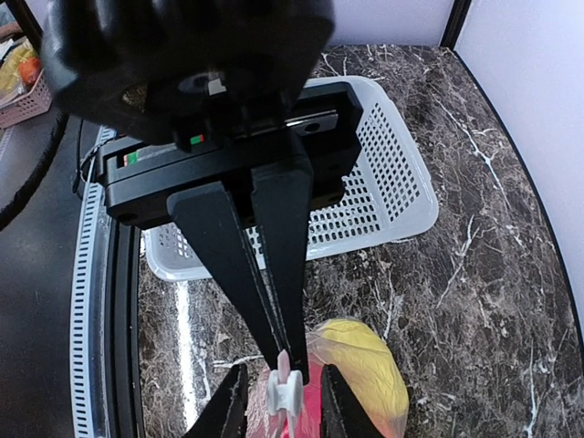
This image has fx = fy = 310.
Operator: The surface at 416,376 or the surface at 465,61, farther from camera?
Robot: the surface at 465,61
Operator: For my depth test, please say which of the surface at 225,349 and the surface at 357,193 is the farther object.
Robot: the surface at 357,193
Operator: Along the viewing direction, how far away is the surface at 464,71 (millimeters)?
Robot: 598mm
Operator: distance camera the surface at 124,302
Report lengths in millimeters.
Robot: 411mm
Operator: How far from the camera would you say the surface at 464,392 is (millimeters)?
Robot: 337mm
